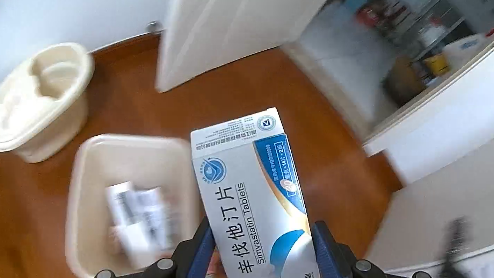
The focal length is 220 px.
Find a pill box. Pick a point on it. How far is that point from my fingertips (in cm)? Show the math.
Where the fingertips would meet: at (259, 224), depth: about 13.1 cm
Pill box: at (256, 212), depth: about 10.4 cm
Forward = object depth - fingertip depth = 10.4 - 13.1 = -2.7 cm
Right of the fingertips: about -0.1 cm
Down from the fingertips: about -1.3 cm
Straight-line distance = sqrt(forward^2 + right^2 + down^2) = sqrt((-2.7)^2 + (-0.1)^2 + (-1.3)^2) = 3.0 cm
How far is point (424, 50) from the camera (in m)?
3.040
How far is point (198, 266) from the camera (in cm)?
8.1
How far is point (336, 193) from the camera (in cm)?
85.2
